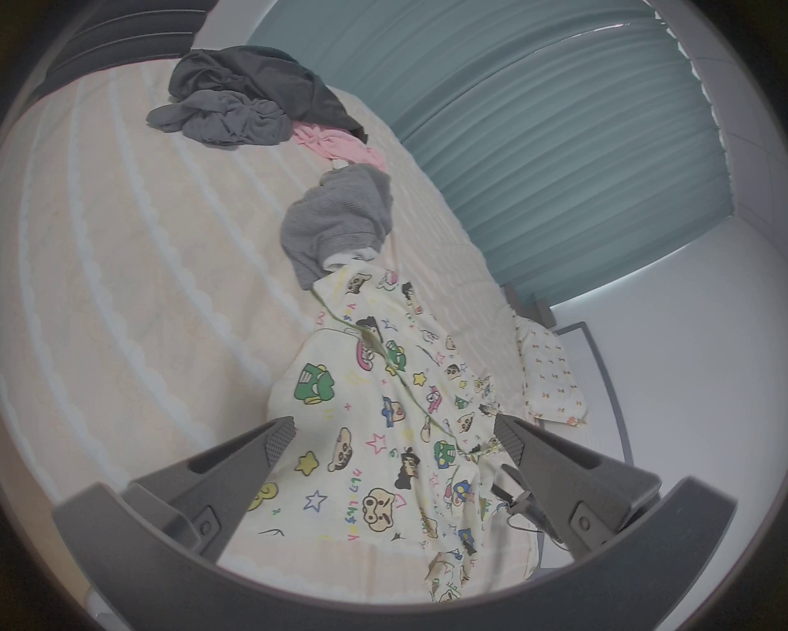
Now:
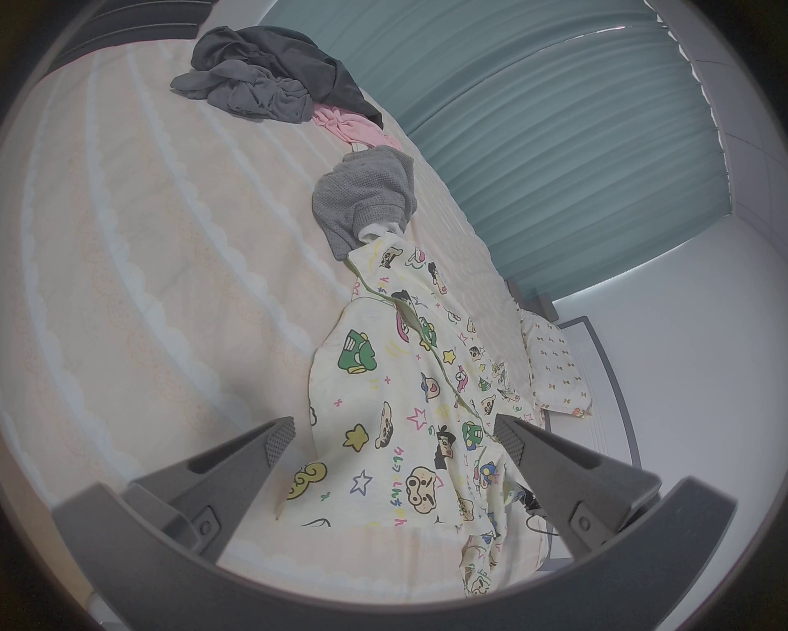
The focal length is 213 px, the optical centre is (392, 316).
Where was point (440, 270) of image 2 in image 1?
[419, 288]
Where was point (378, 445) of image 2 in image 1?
[332, 469]
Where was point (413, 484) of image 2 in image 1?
[370, 504]
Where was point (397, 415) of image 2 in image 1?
[356, 439]
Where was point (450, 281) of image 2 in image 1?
[432, 296]
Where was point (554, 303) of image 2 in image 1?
[552, 309]
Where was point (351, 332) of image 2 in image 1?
[307, 365]
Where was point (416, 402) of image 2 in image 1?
[376, 428]
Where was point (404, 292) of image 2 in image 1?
[370, 319]
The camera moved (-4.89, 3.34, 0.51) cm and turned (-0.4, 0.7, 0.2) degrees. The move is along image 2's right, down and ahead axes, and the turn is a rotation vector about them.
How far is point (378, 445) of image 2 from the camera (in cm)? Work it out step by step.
Same point in image 1: (332, 469)
Lens distortion: too large to triangulate
Depth by eye: about 17.7 cm
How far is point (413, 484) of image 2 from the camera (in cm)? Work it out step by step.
Same point in image 1: (370, 504)
Lens distortion: too large to triangulate
Depth by eye: about 18.7 cm
